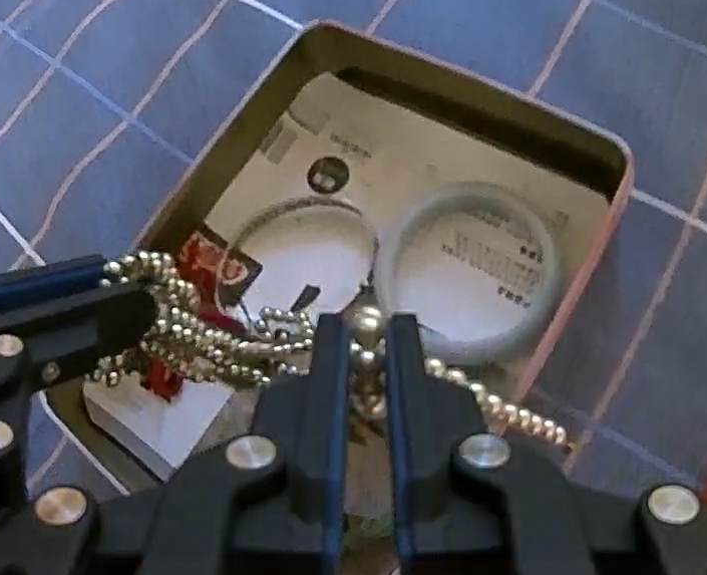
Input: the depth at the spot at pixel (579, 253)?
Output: 23.1 cm.
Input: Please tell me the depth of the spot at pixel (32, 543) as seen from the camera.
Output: 6.5 cm.
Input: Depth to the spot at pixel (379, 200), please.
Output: 26.2 cm.
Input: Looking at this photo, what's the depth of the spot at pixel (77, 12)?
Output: 35.1 cm.
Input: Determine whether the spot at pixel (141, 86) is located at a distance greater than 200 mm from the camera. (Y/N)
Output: Y.
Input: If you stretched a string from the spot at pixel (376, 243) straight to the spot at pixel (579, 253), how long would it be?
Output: 8.3 cm.
